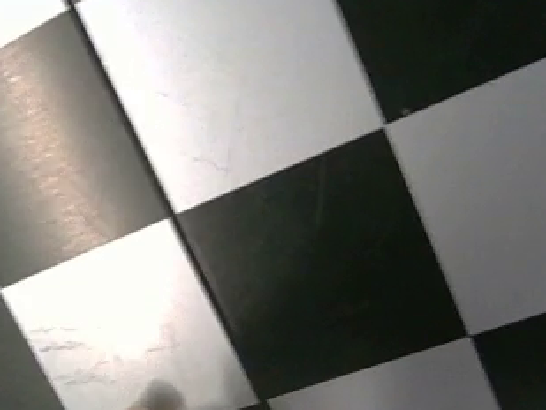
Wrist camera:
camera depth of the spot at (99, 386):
109 millimetres
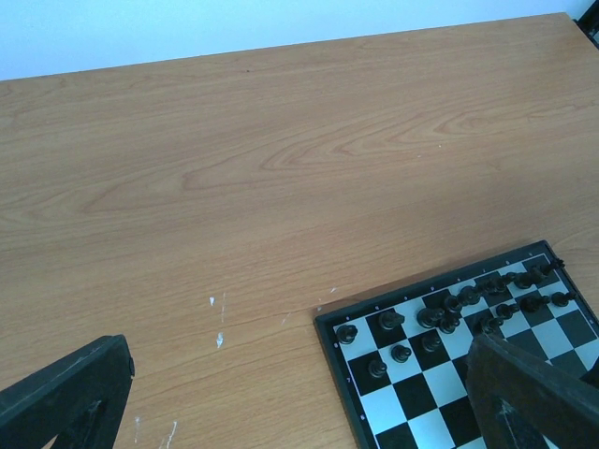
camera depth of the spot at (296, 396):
331 millimetres
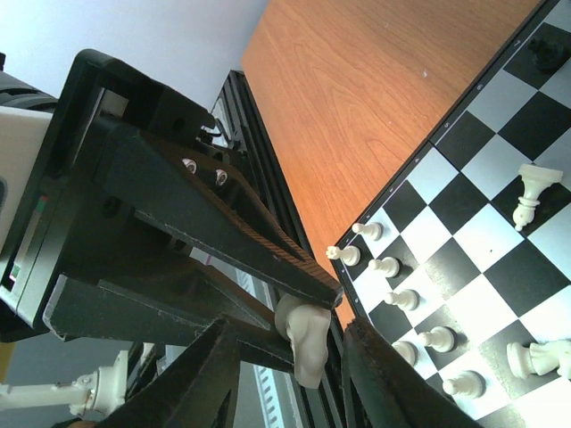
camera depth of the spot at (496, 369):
197 millimetres
